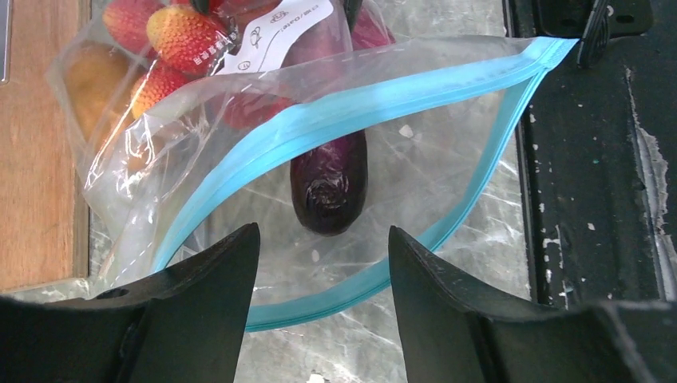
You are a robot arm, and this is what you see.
### Which of the purple eggplant @ column 330, row 175 and the white label @ column 275, row 29 is closer to the fingertips?
The purple eggplant

